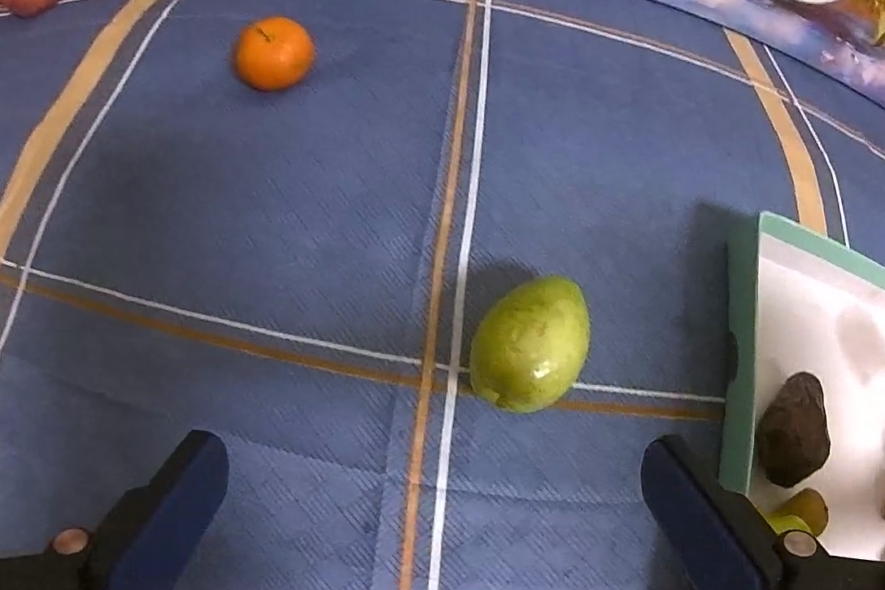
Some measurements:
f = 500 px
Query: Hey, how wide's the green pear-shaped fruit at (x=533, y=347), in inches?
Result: 1.5
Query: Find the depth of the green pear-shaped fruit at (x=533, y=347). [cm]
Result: 15.4
